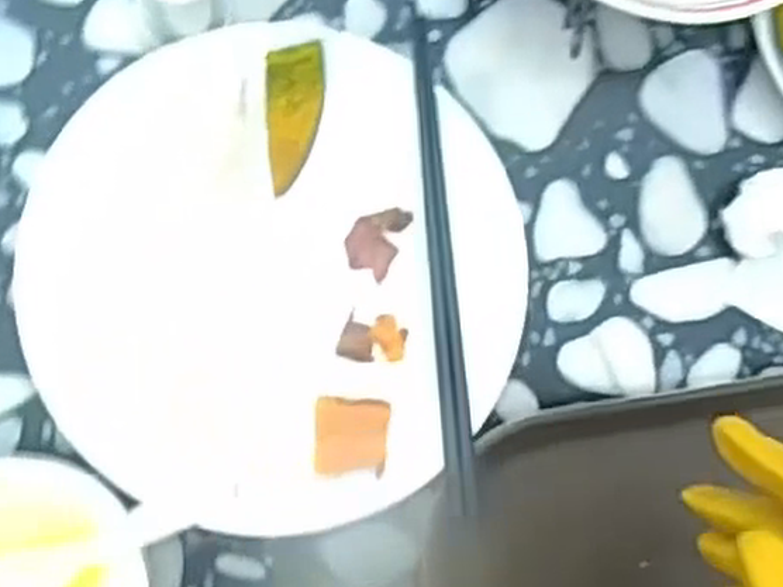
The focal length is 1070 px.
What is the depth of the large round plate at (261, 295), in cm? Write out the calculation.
Edge pixels: (267, 23), (267, 539)
Real size ≈ 23.8 cm
Size in the image = 539 - 23 = 516 px
Distance from the camera = focal length · real size / size in the image = 1070 · 23.8 / 516 = 49.4 cm
